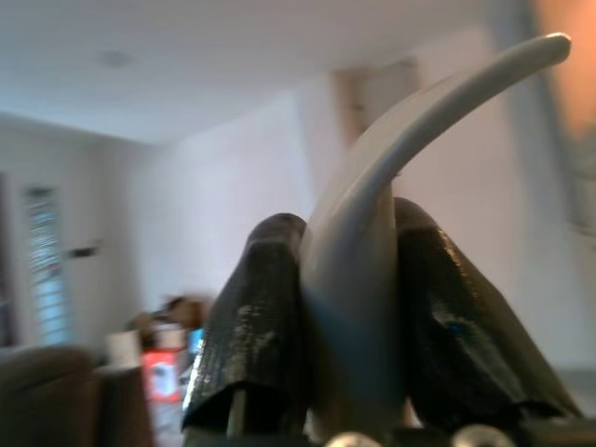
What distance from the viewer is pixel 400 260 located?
6.7 cm

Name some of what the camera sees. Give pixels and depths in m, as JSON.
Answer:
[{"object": "curved pale handle", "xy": [350, 223], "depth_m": 0.063}]

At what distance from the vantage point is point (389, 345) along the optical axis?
0.07m

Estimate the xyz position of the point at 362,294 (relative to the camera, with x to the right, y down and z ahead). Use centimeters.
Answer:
(1.2, 1.3, 6.5)

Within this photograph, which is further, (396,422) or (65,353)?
(65,353)

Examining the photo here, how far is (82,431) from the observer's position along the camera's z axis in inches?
31.45

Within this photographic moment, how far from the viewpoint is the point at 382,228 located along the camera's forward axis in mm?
63

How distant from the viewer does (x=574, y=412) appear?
7.5 centimetres

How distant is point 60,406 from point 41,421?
1.54 inches

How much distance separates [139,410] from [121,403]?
42 millimetres

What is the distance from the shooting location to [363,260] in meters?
0.06

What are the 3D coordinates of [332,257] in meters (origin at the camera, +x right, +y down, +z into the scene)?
(0.006, 0.007, 0.064)

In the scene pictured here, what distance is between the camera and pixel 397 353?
65 mm

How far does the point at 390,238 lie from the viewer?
0.07 meters

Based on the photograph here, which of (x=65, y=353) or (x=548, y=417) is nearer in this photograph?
(x=548, y=417)
